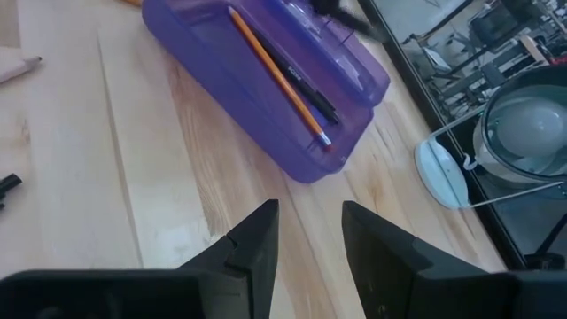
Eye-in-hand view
Prompt: Suppose the orange pencil at x=243, y=27 is slid to the left in the camera's view while the gripper stays still. Relative to the gripper, is the orange pencil at x=243, y=27 moving away from it or toward it?
Response: away from it

Prompt: Which of the gripper's sides, right or left, faces the orange pencil at x=243, y=27 from the wrist camera's view?
Response: left

